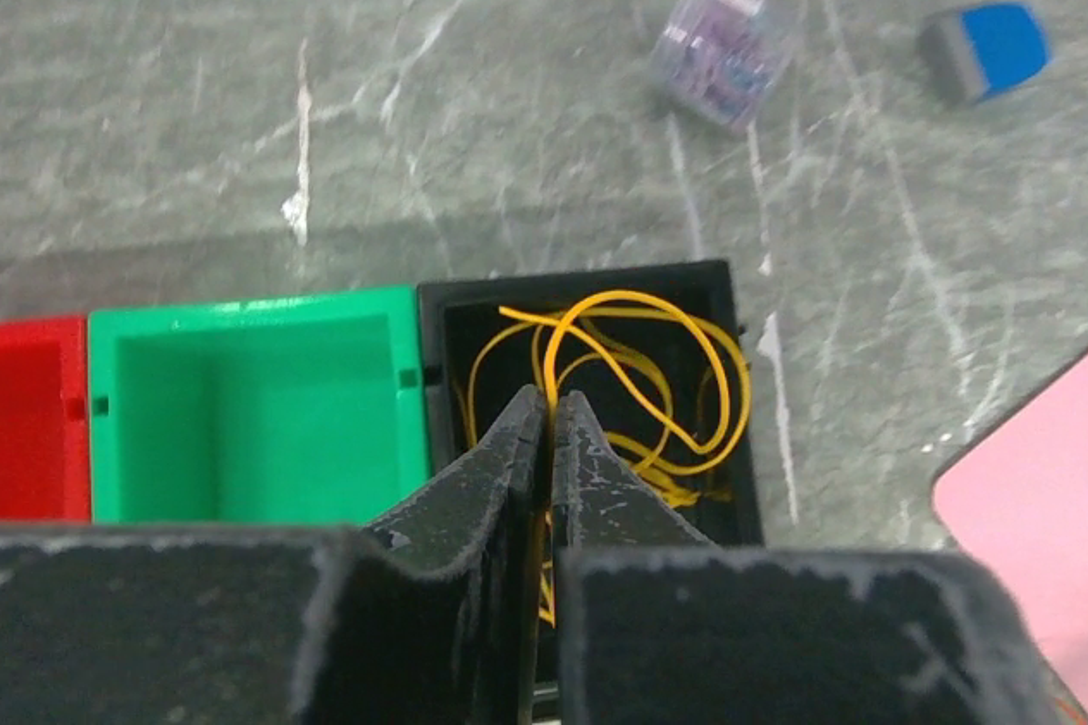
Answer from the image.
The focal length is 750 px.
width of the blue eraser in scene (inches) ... 2.2
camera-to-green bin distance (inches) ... 13.5
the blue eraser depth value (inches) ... 14.3
